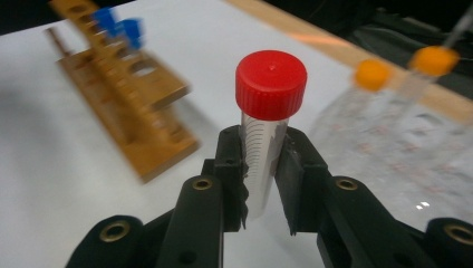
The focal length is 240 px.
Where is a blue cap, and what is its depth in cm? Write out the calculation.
Position in the image: (131, 27)
Endpoints: (131, 19), (131, 46)
Apparent span = 46 - 19 = 27 px
True span ≈ 2.0 cm
Distance = focal length × true span / apparent span = 240 × 2.0 / 27 = 17.8 cm
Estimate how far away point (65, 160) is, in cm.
24.9
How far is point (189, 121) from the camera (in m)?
0.286
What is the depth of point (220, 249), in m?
0.051
